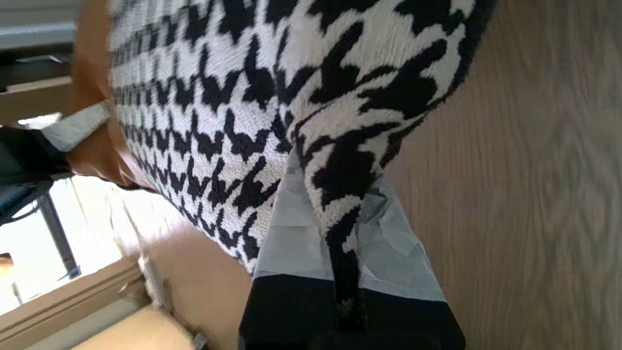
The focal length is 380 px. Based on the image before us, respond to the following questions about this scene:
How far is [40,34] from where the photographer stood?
1.697ft

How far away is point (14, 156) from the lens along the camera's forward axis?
1.031ft

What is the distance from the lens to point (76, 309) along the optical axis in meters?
1.404

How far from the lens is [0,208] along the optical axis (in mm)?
336

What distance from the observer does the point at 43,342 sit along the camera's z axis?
133.6 cm

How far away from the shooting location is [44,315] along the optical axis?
135.1 cm

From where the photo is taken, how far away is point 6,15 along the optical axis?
0.485 metres

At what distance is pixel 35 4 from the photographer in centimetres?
50.8

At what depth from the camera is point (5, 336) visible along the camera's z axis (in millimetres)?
1283
